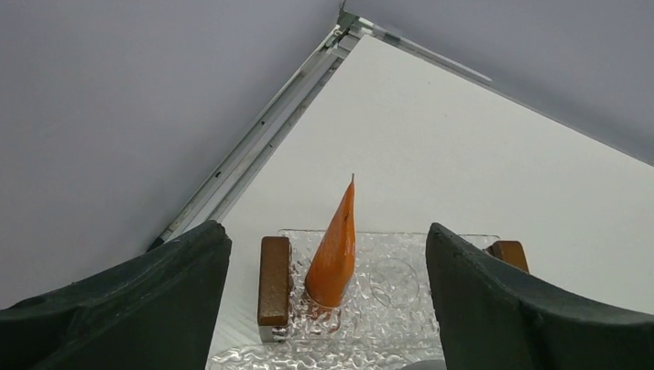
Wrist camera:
Input: Which one's nearer, the surface at 155,13 or the surface at 125,340? Answer in a sentence.
Output: I'd say the surface at 125,340.
Input: Which one's nearer, the surface at 220,279 or the surface at 171,233? Answer in a sentence.
Output: I'd say the surface at 220,279.
Input: Which one's nearer, the surface at 474,23 or the surface at 640,24? Answer in a sentence.
Output: I'd say the surface at 640,24.
